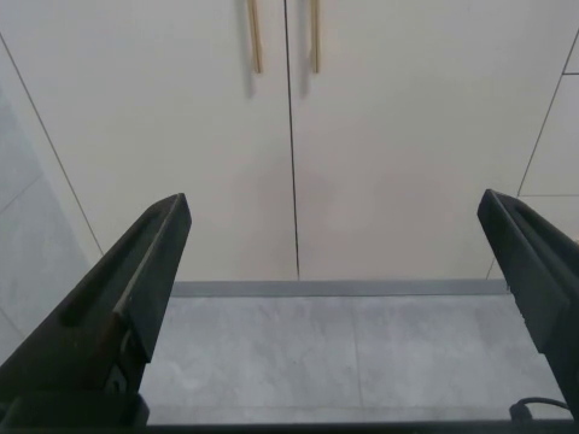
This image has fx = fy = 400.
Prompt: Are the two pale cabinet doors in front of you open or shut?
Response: Both cabinet doors are shut.

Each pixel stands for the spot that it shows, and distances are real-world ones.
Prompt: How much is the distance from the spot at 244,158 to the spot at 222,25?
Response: roughly 21.3 centimetres

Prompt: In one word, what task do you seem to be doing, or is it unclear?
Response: Unclear

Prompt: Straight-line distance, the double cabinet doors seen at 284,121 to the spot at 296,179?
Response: 11.4 centimetres or so.

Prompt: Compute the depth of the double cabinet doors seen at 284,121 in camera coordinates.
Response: That's 64.1 centimetres.

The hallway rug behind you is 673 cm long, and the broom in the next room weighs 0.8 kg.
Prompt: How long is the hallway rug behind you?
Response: 673 cm

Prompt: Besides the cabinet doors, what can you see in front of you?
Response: Two long handles, a grey floor, dark gripper jaws

